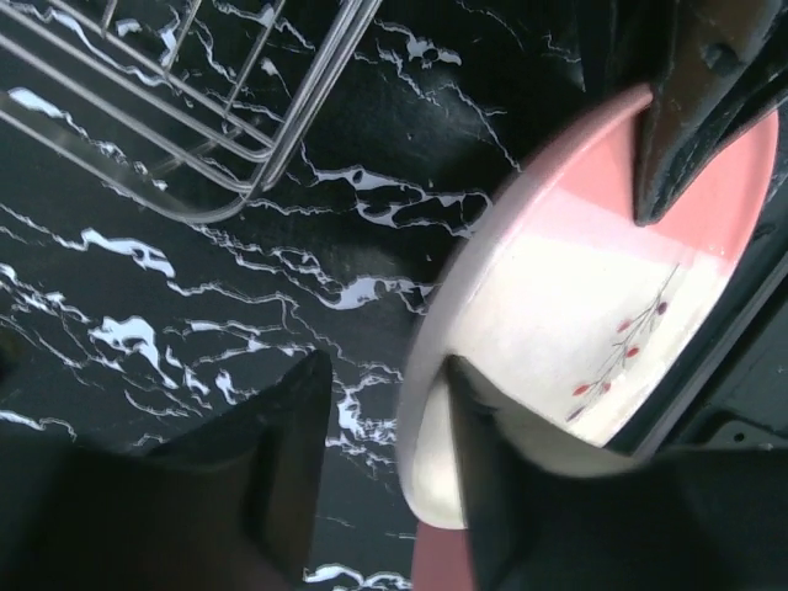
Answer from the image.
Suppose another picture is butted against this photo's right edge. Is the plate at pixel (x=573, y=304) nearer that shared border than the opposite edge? Yes
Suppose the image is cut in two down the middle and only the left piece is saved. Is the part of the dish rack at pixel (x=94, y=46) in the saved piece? Yes
